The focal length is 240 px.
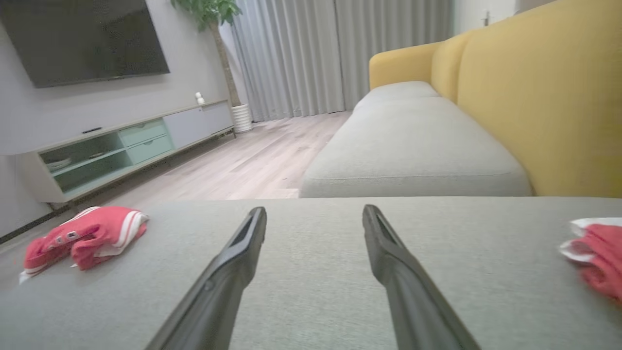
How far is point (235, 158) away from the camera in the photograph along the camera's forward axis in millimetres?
2270

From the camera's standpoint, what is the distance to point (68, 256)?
0.438 meters

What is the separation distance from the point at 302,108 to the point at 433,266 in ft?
12.821

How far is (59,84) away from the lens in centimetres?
167.6

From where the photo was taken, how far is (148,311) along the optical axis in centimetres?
27.4

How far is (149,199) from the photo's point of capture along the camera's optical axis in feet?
5.550

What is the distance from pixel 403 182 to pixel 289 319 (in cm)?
45.5

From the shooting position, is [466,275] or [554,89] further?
[554,89]

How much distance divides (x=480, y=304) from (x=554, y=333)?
0.173 feet

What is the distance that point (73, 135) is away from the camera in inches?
71.67

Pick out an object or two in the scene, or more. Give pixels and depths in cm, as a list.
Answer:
- garment (85, 235): 38.3 cm

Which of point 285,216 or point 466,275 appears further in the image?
point 285,216

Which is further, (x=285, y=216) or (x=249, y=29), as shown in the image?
(x=249, y=29)

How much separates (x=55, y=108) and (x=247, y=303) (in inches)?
97.60

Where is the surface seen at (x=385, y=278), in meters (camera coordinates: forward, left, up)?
(0.082, -0.025, -0.029)

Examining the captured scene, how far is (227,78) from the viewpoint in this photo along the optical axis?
128.00 inches

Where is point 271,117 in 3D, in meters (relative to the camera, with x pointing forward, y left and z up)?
(4.093, 0.684, 1.322)

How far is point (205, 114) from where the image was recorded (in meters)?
2.663
